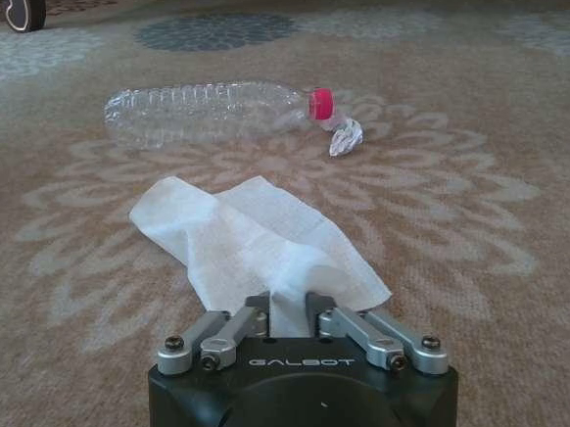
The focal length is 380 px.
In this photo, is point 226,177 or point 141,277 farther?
point 226,177

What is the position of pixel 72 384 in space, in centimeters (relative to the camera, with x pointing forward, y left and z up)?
(19.6, 11.2, -9.0)

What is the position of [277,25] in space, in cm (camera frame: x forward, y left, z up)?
(85.8, 1.7, 42.1)

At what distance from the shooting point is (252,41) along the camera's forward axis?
0.762 m

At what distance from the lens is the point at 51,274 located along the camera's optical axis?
0.260m

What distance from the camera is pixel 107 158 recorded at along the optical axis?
39.2cm

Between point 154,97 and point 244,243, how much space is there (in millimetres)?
201

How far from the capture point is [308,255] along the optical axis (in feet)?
0.728

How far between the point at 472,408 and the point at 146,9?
49.36 inches

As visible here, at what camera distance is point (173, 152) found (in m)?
0.399

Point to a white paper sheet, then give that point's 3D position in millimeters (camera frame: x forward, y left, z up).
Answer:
(246, 233), at (271, 28, -14)

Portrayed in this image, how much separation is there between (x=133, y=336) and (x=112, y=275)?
0.057m

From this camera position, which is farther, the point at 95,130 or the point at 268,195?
the point at 95,130

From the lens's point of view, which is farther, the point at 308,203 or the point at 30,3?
the point at 30,3

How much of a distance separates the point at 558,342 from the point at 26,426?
0.918 feet

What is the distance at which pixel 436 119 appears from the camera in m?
0.447

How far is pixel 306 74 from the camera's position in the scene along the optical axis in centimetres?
58.6

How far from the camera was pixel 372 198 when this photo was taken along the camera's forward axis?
326mm

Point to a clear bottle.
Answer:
(207, 112)

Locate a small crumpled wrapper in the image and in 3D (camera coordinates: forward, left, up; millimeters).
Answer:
(345, 137), at (387, -60, 76)
